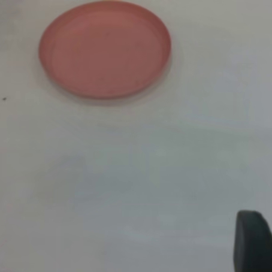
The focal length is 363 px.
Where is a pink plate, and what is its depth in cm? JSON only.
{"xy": [105, 48], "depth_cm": 58.9}
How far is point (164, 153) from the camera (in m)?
0.50
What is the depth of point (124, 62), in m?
0.57
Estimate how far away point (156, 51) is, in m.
0.59
